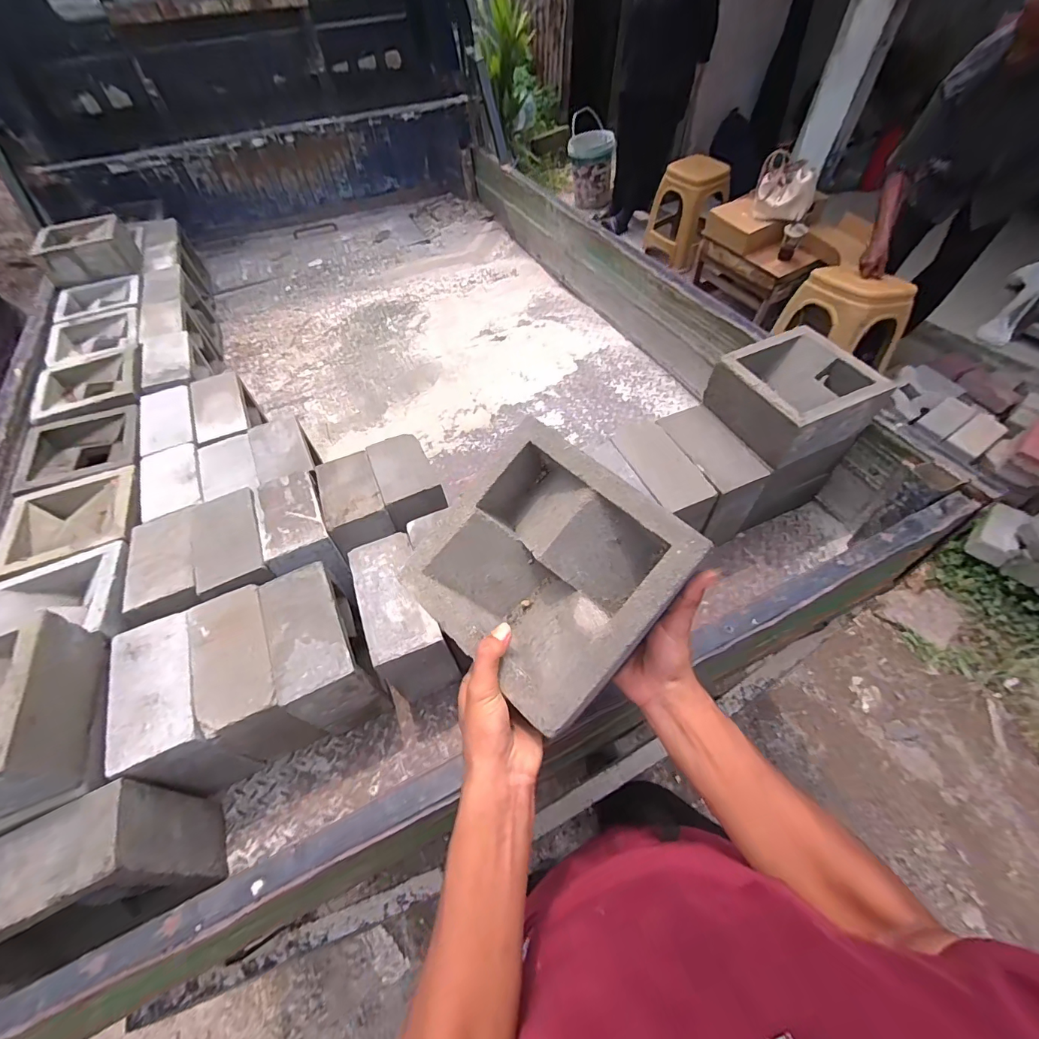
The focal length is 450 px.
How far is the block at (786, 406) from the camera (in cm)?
79.6
